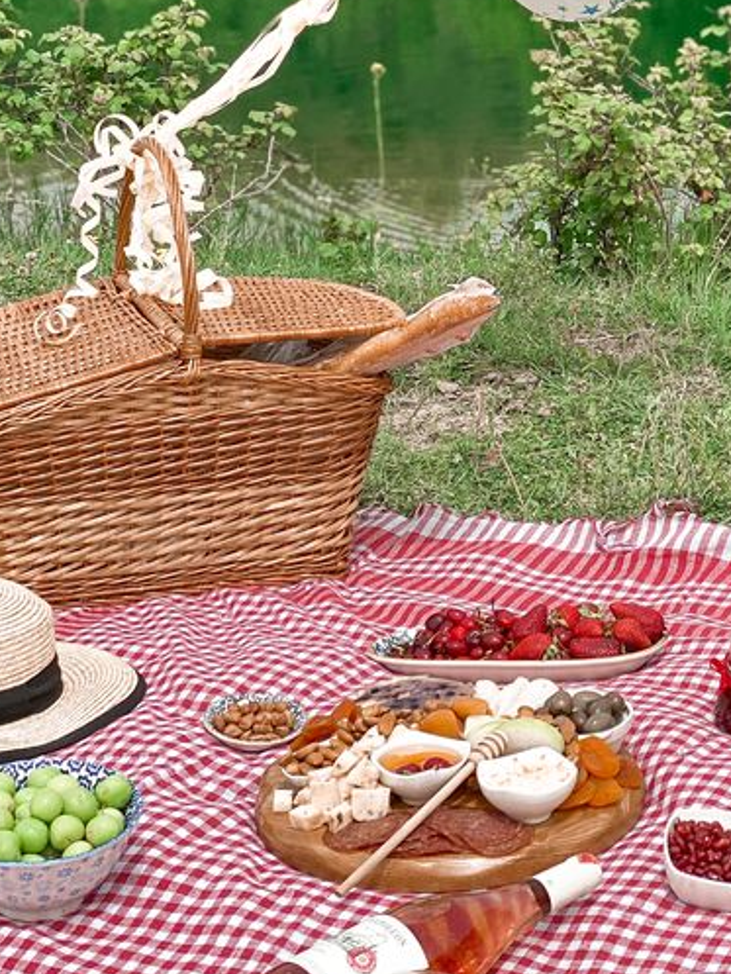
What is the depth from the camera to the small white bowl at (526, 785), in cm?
324.2
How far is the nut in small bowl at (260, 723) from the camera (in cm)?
359.2
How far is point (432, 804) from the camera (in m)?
3.22
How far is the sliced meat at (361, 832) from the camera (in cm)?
322.3
